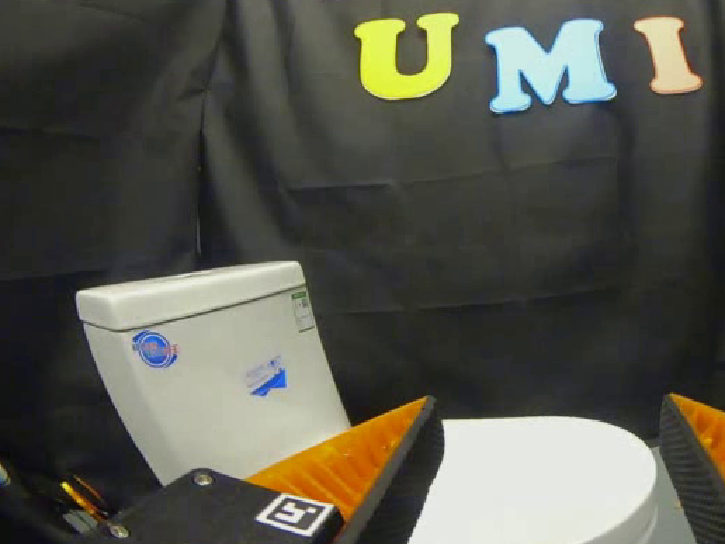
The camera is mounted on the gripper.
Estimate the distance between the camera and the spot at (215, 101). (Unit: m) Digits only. 1.39
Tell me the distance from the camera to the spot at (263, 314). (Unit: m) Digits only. 0.63
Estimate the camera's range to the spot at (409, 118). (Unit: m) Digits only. 1.29
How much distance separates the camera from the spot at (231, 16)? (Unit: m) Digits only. 1.40
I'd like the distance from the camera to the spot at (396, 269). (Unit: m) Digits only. 1.29
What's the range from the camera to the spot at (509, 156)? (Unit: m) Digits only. 1.19
